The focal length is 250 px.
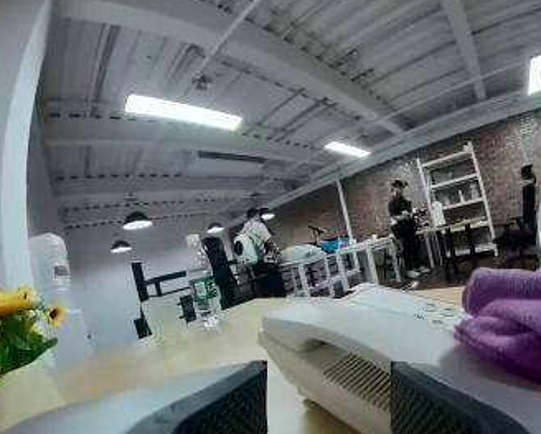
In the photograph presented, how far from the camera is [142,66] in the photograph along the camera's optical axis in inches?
96.39

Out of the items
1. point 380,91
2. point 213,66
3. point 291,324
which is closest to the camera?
point 291,324

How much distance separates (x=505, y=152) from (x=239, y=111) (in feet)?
14.157

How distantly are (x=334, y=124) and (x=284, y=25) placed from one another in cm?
214.5

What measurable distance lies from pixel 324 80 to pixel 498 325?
319.6 centimetres

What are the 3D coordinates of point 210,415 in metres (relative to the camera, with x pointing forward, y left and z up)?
(0.071, 0.024, -0.066)

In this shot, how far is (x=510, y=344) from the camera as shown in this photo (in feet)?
0.205

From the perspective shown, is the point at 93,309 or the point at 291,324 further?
the point at 93,309

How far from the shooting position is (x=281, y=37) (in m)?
2.418

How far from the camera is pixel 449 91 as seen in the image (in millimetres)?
3270

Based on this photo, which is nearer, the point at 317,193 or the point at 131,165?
the point at 131,165

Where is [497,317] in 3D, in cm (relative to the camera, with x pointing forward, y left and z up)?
(7.5, -9.8, -4.3)

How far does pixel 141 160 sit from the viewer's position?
4.225m

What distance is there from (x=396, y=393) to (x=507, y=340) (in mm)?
53

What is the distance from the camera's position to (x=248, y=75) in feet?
9.456

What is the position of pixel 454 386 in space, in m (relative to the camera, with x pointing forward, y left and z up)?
(0.059, -0.062, -0.059)

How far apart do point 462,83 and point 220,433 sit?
14.975 feet

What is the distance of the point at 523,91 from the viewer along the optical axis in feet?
8.993

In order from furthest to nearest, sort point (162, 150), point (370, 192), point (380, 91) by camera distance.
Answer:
point (370, 192), point (162, 150), point (380, 91)

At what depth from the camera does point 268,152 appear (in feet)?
14.822

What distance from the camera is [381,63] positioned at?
2852 mm

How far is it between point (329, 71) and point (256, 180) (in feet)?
10.679

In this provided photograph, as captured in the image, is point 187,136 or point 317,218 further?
point 317,218
